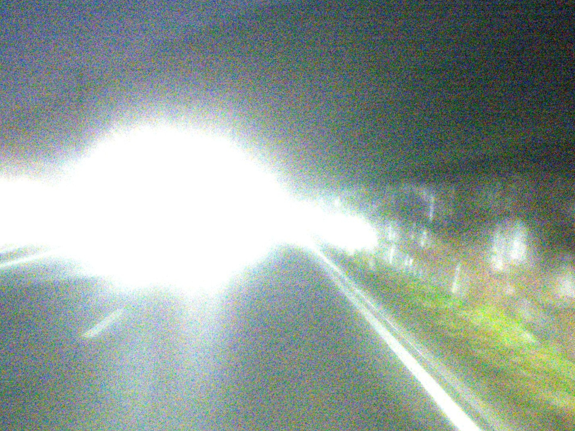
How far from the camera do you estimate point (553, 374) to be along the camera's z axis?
1132 cm

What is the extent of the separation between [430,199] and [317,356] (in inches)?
458

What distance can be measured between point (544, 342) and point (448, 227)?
8858 millimetres

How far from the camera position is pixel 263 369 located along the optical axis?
496 inches

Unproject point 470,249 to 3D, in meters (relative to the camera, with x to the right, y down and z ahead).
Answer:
(2.56, 0.47, 19.34)

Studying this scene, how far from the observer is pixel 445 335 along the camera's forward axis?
48.8 ft

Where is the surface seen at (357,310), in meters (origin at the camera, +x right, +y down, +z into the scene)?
(0.98, 1.32, 19.26)

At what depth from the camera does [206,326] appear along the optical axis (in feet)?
55.2

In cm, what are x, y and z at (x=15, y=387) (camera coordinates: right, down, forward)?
(-222, 140, 1129)

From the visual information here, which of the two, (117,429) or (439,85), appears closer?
(117,429)

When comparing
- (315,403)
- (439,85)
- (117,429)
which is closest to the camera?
(117,429)

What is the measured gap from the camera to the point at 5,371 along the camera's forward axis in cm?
1208

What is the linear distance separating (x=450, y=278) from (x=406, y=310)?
2.43m

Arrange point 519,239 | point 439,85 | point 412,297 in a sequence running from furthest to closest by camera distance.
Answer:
point 439,85, point 412,297, point 519,239

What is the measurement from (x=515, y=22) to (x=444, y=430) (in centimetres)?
3479

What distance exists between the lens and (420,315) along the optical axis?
57.6 ft

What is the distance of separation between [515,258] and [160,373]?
4872 millimetres

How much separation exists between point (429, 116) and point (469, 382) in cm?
5060

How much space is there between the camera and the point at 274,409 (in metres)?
10.2

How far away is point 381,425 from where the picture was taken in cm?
962

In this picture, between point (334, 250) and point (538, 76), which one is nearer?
point (334, 250)

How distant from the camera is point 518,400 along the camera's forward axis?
400 inches

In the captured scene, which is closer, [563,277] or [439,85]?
[563,277]
